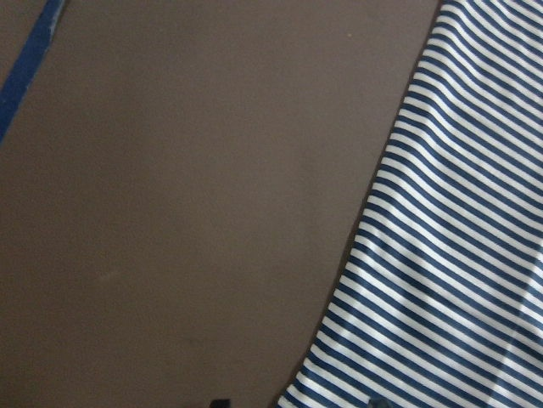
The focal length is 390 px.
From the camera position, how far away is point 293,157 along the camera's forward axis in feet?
0.638

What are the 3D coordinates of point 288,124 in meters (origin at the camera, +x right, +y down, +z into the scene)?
(0.008, -0.040, 0.195)

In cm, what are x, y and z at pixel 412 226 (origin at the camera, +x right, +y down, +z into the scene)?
(7.2, 1.0, 20.1)

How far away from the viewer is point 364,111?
0.202 metres

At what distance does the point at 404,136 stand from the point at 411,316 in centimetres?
9.1

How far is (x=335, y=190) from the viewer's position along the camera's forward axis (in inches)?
7.71

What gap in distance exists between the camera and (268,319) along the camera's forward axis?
0.183 m

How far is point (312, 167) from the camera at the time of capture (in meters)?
0.195

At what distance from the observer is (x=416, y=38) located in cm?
21.4

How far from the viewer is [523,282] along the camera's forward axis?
206 millimetres

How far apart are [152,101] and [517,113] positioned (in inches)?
7.71

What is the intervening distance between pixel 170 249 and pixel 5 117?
9.4 cm

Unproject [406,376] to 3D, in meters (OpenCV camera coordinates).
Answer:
(0.065, 0.082, 0.191)

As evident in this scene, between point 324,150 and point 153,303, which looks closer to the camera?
point 153,303

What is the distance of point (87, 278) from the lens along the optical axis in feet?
0.567

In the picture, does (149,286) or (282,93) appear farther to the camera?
(282,93)

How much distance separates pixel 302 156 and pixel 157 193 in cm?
7.2

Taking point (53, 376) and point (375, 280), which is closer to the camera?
point (53, 376)

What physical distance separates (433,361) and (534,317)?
5.9cm

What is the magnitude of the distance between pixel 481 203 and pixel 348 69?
10.0 cm

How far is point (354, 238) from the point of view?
19.5 cm
